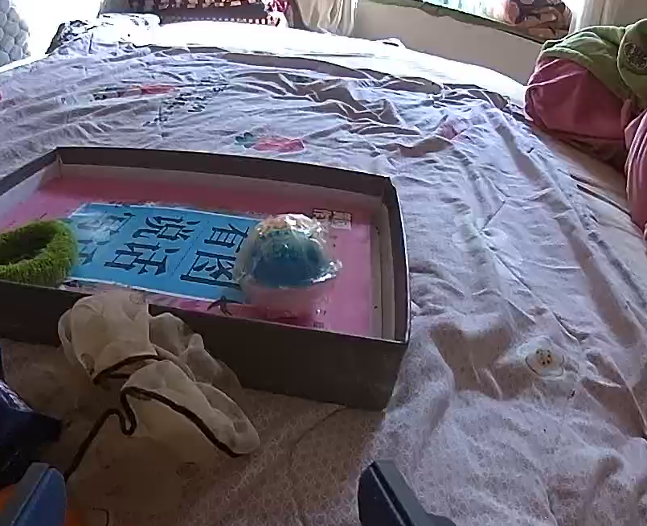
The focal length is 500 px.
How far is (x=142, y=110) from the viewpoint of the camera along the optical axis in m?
0.591

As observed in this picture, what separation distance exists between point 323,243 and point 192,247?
0.113 meters

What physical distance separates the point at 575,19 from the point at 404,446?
3.150m

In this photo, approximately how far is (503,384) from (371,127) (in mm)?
457

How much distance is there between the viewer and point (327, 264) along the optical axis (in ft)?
0.798

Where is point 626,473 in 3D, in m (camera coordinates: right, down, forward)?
(0.169, 0.100, 0.211)

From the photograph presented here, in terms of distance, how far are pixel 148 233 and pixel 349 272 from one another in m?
0.140

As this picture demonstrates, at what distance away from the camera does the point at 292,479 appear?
181 millimetres

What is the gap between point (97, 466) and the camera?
0.142 m

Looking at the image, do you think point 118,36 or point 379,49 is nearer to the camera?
point 118,36

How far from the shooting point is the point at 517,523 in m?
0.167

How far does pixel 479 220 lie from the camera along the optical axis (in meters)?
0.448

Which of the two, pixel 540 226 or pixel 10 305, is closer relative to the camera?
pixel 10 305

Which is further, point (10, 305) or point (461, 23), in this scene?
point (461, 23)

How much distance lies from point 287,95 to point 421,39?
2288mm

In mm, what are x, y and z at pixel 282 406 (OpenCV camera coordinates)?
(-18, 64, 215)

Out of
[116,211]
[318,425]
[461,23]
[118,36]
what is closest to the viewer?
[318,425]

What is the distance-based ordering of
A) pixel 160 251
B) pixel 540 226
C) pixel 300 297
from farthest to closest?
pixel 540 226 > pixel 160 251 > pixel 300 297

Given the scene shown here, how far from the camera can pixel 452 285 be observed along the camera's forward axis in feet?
1.089

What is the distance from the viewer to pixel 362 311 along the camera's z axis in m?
0.277

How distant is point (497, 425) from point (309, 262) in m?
0.126

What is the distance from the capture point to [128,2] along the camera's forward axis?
1723mm

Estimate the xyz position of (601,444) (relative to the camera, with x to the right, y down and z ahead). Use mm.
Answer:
(160, 89, 230)
